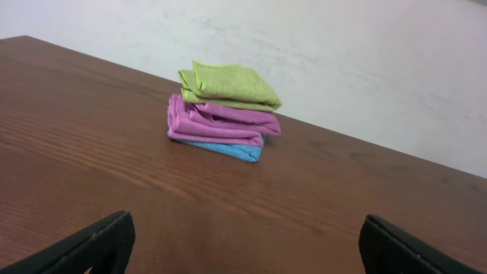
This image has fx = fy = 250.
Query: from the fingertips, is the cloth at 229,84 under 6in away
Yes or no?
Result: no
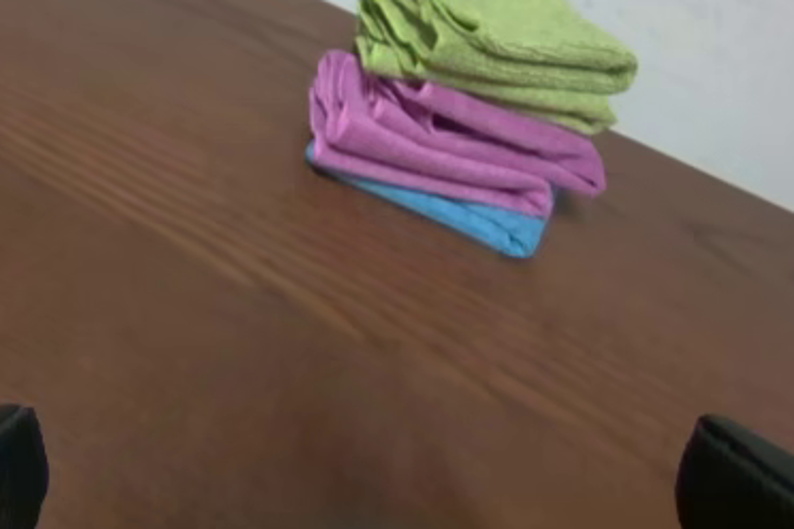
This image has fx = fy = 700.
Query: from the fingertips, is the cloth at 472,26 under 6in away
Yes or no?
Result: no
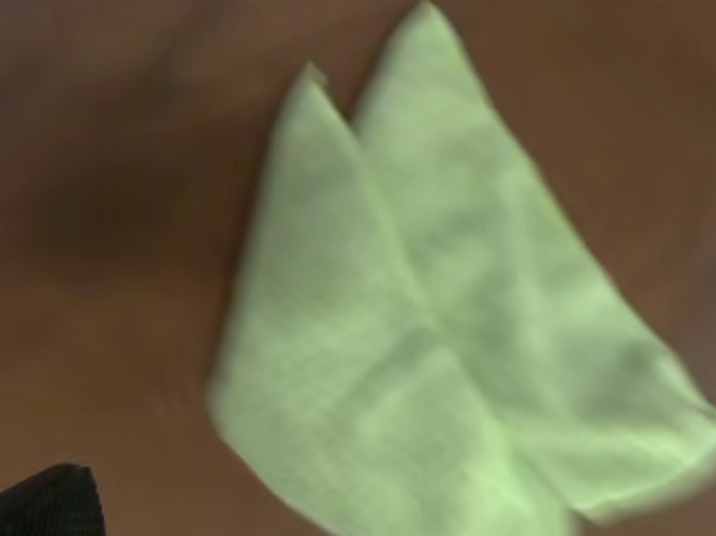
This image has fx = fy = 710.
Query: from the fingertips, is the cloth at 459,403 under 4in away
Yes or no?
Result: no
